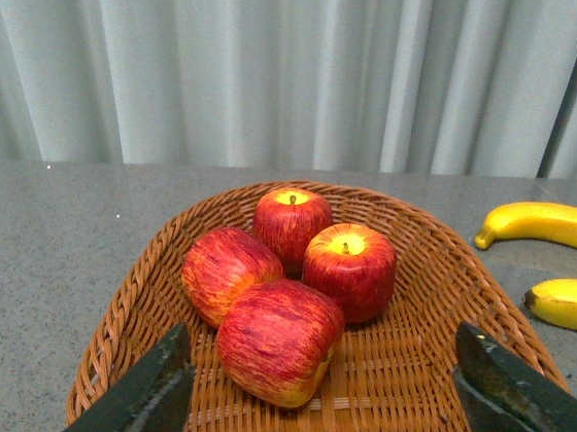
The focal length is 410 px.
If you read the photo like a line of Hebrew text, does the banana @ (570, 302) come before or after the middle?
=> before
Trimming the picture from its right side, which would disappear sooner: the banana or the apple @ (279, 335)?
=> the banana
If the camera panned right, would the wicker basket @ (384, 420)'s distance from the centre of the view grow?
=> no
